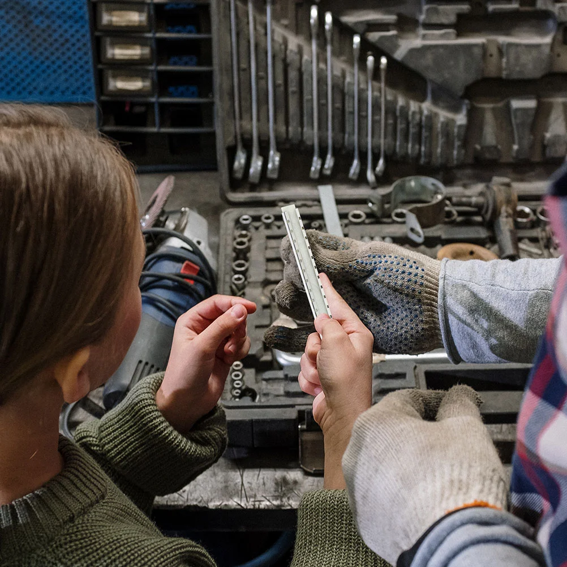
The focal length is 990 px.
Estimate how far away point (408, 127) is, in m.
1.491
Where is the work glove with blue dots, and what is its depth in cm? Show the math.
Location: (367, 291)
Edges: (277, 284), (436, 301)
Size in pixels = sqrt((436 - 277)^2 + (301 - 284)^2) = 160 px
Physical size: about 16.4 cm
Distance = focal length * physical size / size in pixels = 990 * 16.4 / 160 = 101.5 cm
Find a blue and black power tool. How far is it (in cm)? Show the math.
Location: (162, 306)
Edges: (109, 408), (188, 238)
Size in pixels = sqrt((188 - 109)^2 + (408 - 238)^2) = 187 px
Physical size: about 23.4 cm
Distance = focal length * physical size / size in pixels = 990 * 23.4 / 187 = 123.9 cm
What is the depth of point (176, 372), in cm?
96.3
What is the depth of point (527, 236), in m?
1.387
